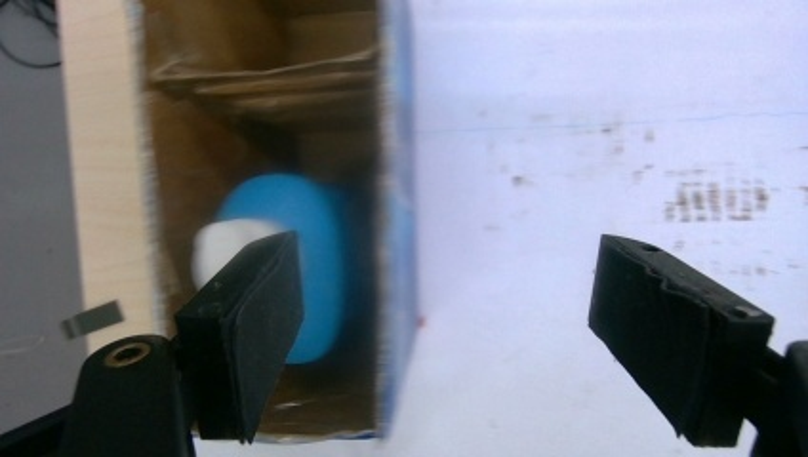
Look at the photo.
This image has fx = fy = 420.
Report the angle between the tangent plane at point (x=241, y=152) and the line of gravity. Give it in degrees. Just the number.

4

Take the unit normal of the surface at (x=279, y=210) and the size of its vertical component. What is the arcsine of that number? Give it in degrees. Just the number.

70

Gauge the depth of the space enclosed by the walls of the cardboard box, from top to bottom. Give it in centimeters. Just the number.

17

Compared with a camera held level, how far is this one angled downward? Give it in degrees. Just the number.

84

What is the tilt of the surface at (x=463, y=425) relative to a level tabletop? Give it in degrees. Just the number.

0

